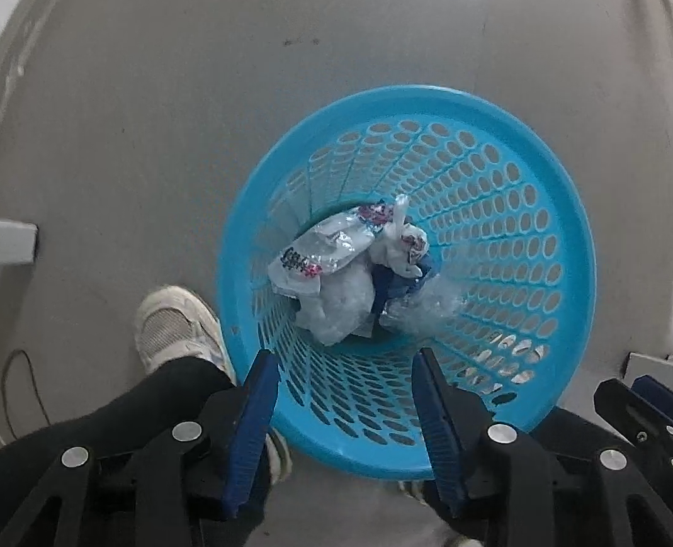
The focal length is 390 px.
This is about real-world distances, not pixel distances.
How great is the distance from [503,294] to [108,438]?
0.34m

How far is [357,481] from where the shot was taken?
47.7 cm

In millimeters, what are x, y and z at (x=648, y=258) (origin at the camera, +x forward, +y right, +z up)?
(534, 566, 25)

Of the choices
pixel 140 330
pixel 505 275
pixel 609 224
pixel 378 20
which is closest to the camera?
pixel 505 275

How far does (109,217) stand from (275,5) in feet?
1.20

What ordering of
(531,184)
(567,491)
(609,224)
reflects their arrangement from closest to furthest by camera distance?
(567,491) → (531,184) → (609,224)

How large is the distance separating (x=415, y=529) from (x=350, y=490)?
140 millimetres

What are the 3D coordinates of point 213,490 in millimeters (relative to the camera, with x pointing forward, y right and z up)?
(65, -24, -43)

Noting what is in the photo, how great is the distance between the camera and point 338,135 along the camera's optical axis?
0.782 ft

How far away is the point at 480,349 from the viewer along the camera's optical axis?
341 mm

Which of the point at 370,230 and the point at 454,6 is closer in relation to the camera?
the point at 370,230

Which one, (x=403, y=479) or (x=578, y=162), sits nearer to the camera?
(x=403, y=479)

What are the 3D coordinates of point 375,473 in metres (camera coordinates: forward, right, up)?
(0.224, 0.025, -0.129)

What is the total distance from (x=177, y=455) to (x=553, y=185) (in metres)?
0.27

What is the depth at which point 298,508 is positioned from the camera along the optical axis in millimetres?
468

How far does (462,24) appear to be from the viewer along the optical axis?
1.560 ft

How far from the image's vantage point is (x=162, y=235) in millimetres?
437

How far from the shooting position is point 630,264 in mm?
528

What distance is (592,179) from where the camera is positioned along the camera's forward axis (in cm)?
51.1

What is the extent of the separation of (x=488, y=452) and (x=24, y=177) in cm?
60.5

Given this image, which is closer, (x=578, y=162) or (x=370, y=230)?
(x=370, y=230)

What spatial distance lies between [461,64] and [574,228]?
0.35m

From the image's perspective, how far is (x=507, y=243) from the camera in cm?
32.3
